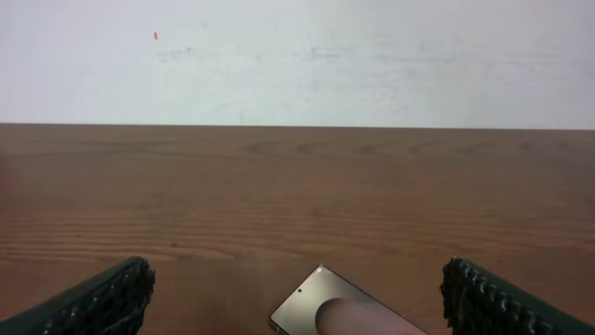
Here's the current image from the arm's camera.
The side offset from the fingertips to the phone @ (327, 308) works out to 2.5cm right.
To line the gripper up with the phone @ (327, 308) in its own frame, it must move 15.3cm down.
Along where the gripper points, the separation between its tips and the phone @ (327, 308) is 11.1cm.
